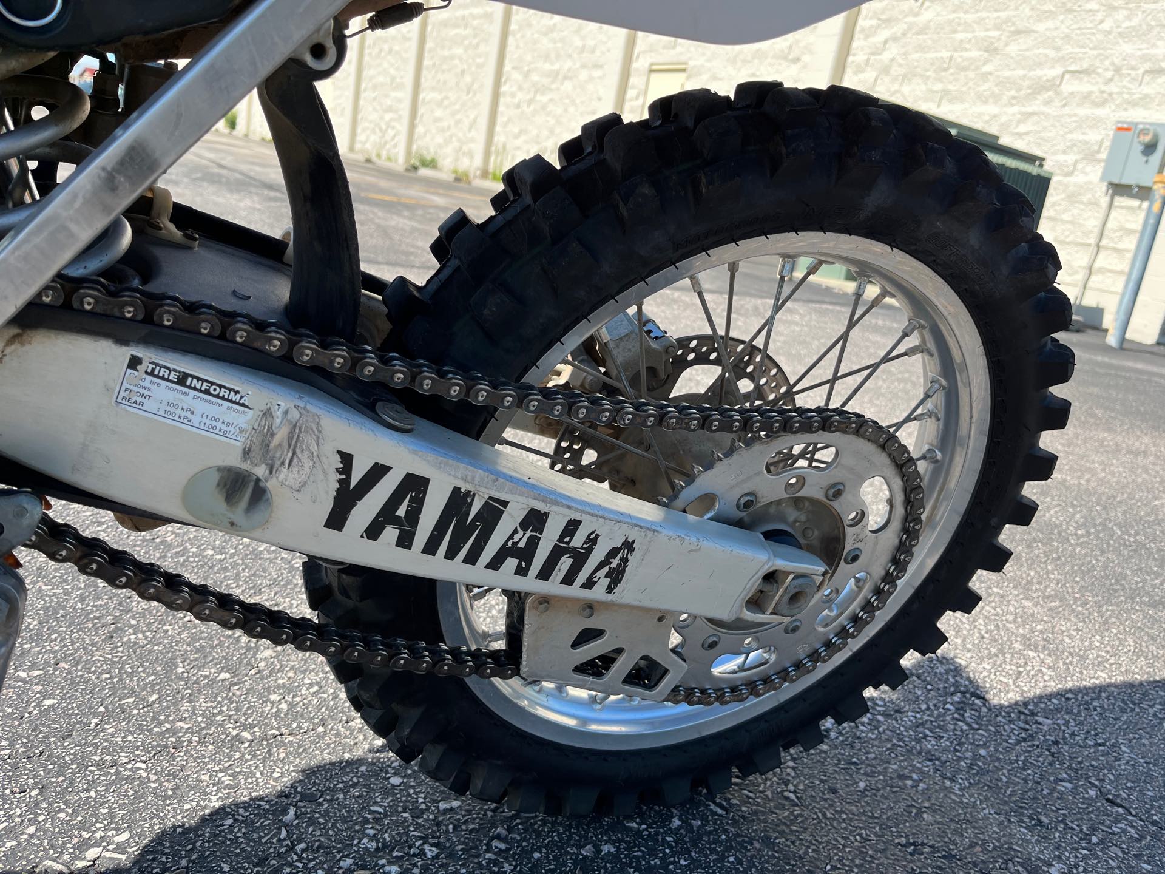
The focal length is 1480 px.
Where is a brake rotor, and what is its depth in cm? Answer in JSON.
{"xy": [677, 444], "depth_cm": 124.6}
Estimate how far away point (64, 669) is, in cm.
132.3
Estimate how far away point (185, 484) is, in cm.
96.7
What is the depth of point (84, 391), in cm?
93.5
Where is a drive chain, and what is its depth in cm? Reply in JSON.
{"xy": [467, 392], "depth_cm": 101.8}
